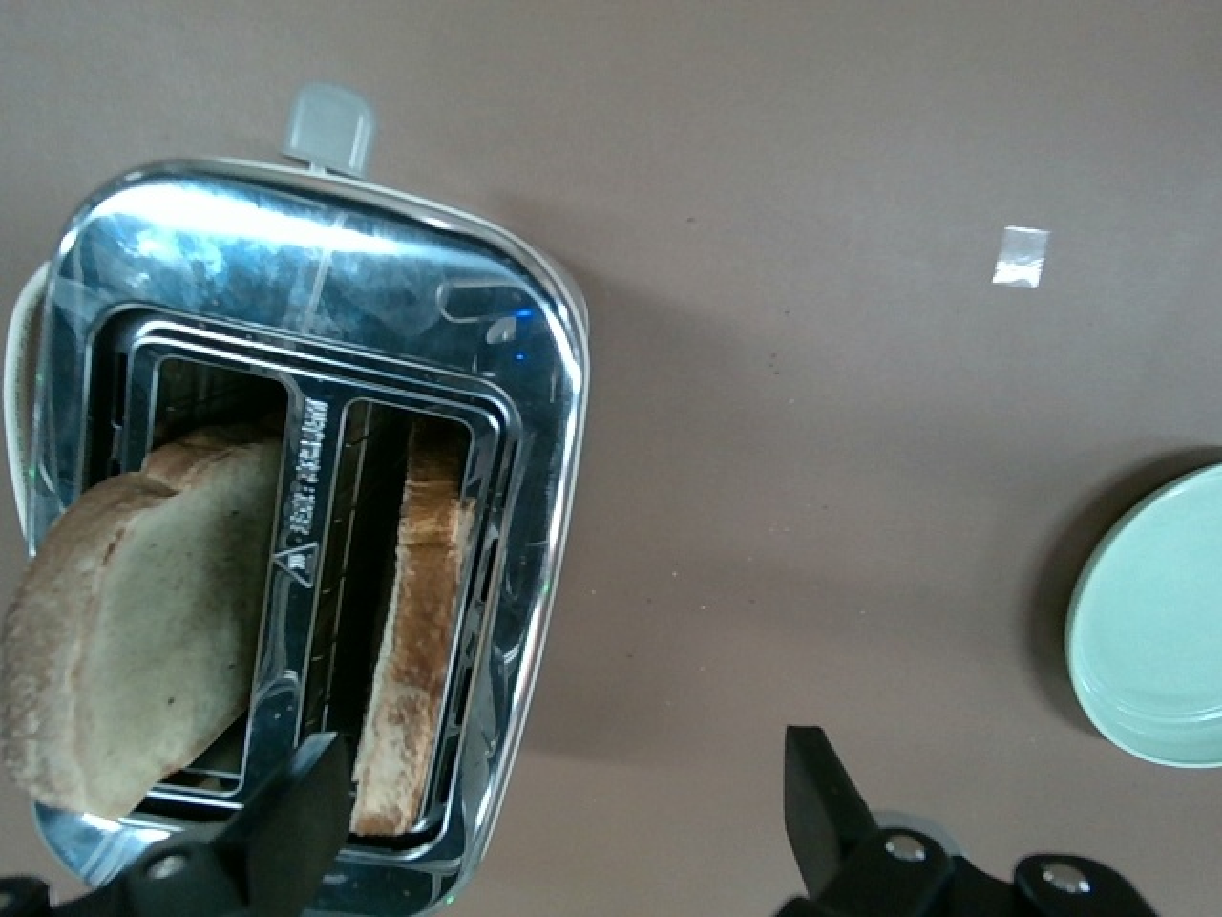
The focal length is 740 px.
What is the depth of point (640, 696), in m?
0.443
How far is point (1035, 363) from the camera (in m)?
0.404
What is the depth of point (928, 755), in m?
0.466
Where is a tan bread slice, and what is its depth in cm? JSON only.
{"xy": [138, 606], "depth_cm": 19.2}
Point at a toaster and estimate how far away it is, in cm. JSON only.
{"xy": [214, 291], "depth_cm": 19.4}
